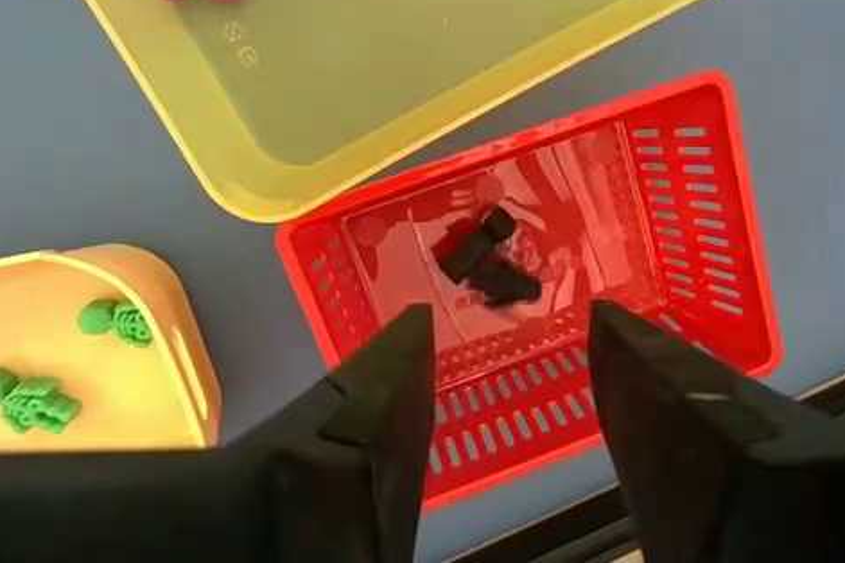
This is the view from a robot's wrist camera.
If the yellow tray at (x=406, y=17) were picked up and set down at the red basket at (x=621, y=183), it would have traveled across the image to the right.
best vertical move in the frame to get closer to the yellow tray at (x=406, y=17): up
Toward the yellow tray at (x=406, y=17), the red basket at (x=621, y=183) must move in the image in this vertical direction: up.
